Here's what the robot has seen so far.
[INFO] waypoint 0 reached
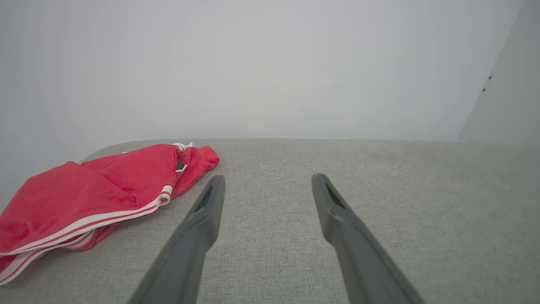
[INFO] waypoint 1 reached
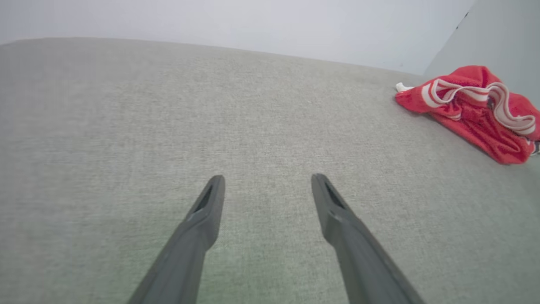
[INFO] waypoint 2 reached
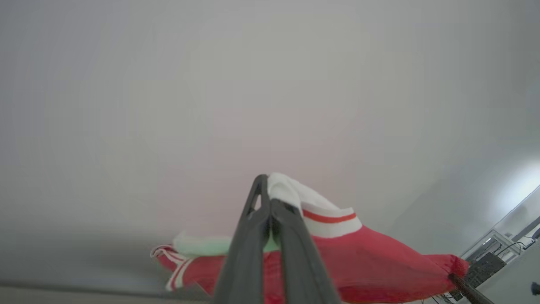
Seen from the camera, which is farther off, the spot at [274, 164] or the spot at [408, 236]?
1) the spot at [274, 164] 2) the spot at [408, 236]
2
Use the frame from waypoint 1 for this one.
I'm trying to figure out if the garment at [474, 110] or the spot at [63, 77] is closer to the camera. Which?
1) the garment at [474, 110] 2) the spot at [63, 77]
2
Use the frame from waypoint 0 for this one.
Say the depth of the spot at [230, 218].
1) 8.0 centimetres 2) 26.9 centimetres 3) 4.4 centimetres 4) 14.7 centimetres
2
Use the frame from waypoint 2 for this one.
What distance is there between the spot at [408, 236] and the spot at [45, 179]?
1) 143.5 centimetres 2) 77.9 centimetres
2
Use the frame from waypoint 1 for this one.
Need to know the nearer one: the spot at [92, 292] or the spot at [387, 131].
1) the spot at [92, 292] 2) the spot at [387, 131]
1
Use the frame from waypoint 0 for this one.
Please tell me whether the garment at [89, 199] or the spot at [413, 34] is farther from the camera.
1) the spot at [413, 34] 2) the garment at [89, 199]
1
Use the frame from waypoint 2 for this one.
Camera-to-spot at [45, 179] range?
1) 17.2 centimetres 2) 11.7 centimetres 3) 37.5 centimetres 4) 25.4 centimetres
4
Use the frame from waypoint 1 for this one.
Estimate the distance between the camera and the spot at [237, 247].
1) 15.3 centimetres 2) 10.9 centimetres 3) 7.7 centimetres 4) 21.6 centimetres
1
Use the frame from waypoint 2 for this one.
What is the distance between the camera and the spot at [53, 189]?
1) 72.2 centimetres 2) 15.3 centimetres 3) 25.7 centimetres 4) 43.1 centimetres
3
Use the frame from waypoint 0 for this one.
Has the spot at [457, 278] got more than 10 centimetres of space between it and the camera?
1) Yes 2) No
1
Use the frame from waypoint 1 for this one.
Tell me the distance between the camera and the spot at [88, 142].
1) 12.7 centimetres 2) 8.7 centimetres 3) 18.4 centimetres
3
